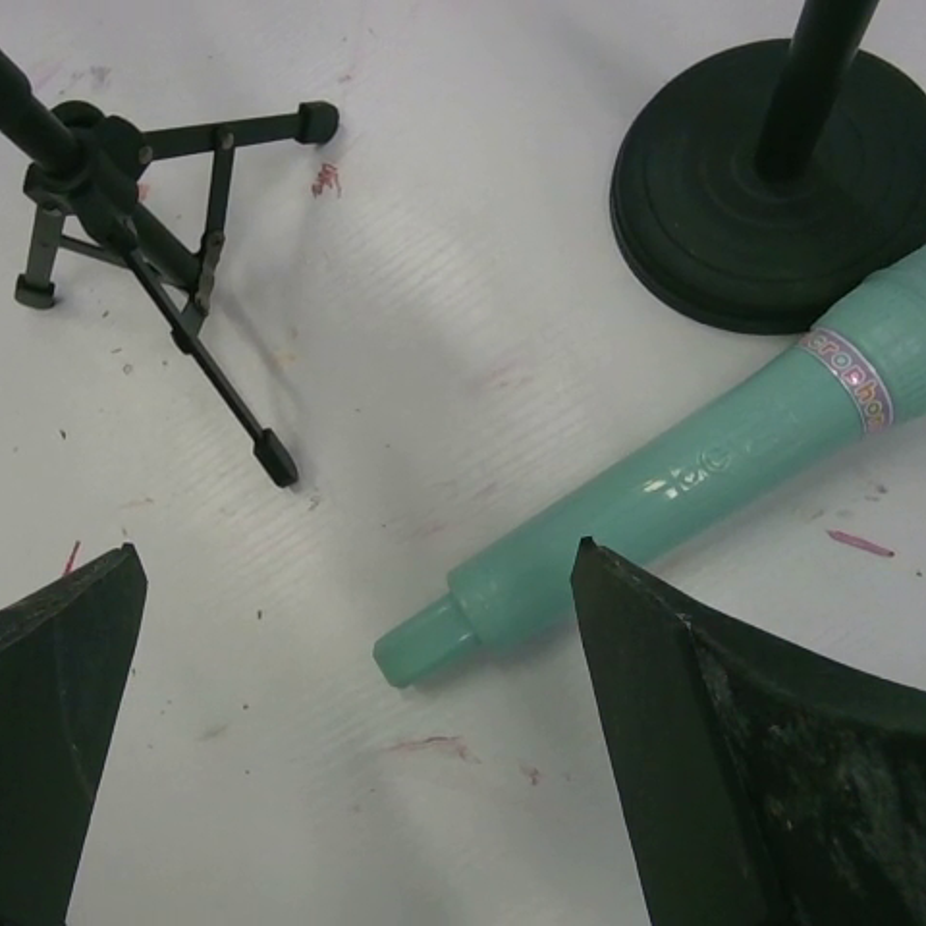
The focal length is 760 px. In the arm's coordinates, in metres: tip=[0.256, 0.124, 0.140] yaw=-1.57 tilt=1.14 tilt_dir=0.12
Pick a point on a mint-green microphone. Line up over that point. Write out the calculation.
Mint-green microphone: pixel (907, 346)
Spot straight below the gripper: (443, 604)
Error right in the image ≈ 0.139 m
Error up in the image ≈ 0.068 m
Image right, in the arm's axes = (cos(yaw), sin(yaw)) = (cos(-1.57), sin(-1.57)) = (0.001, -1.000)
Image up, in the arm's axes = (-sin(yaw), cos(yaw)) = (1.000, 0.001)
Move = error right × image right + error up × image up = 0.139 × (0.001, -1.000) + 0.068 × (1.000, 0.001) = (0.068, -0.139) m
Target = tip + move = (0.256, 0.124) + (0.068, -0.139) = (0.324, -0.015) m
Length of the move = √(0.068² + (-0.139)²) = 0.155 m
Lined up already (within 0.02 m)? 0.155 ≥ 0.02, so no
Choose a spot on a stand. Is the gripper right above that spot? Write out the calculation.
Stand: pixel (788, 168)
Spot straight below the gripper: (443, 604)
Error right in the image ≈ 0.120 m
Error up in the image ≈ 0.139 m
Image right, in the arm's axes = (cos(yaw), sin(yaw)) = (cos(-1.57), sin(-1.57)) = (0.001, -1.000)
Image up, in the arm's axes = (-sin(yaw), cos(yaw)) = (1.000, 0.001)
Move = error right × image right + error up × image up = 0.120 × (0.001, -1.000) + 0.139 × (1.000, 0.001) = (0.139, -0.120) m
Target = tip + move = (0.256, 0.124) + (0.139, -0.120) = (0.395, 0.004) m
Length of the move = √(0.139² + (-0.120)²) = 0.184 m
Lined up (within 0.02 m)? 0.184 ≥ 0.02, so no
